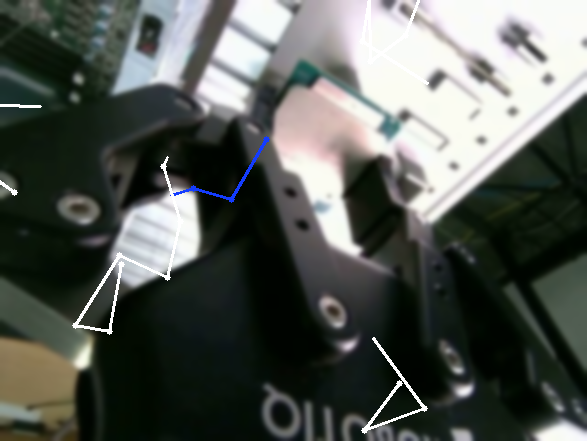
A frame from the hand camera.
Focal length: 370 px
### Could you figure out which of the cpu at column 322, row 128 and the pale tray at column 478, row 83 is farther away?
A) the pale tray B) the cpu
A) the pale tray

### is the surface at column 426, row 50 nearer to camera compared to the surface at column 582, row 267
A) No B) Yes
B) Yes

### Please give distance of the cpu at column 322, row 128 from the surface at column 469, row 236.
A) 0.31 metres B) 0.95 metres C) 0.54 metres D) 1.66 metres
D) 1.66 metres

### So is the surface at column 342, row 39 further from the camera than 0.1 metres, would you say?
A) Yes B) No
A) Yes

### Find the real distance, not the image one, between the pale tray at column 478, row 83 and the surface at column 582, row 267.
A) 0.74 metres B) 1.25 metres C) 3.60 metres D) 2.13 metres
B) 1.25 metres

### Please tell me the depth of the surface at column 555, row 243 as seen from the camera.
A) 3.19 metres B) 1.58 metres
B) 1.58 metres

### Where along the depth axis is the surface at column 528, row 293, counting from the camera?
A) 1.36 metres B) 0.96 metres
A) 1.36 metres

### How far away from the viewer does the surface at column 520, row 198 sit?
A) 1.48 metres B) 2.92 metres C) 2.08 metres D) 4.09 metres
A) 1.48 metres

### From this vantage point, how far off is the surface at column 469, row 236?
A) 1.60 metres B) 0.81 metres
A) 1.60 metres

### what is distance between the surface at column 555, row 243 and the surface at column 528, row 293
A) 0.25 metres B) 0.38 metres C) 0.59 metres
B) 0.38 metres

